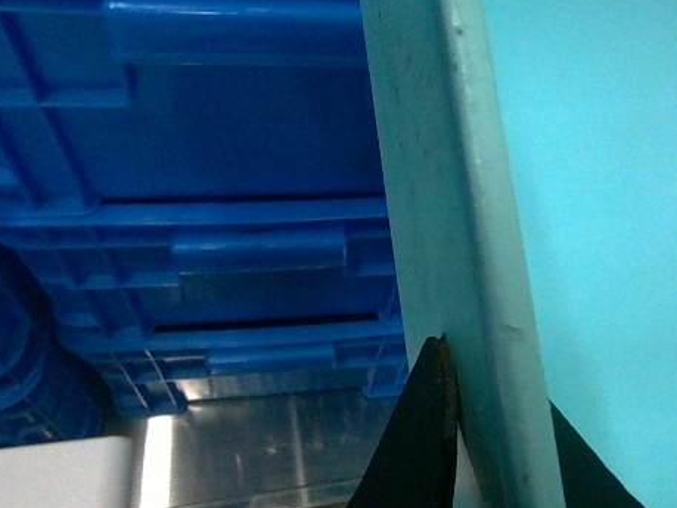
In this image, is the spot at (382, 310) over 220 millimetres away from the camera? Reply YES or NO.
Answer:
YES
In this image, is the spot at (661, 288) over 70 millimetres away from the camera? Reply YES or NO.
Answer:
YES
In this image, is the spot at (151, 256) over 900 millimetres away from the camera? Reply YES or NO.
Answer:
NO
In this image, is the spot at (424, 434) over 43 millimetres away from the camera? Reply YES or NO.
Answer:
YES
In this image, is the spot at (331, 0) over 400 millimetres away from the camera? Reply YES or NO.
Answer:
NO
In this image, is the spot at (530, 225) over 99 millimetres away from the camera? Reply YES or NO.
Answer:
YES
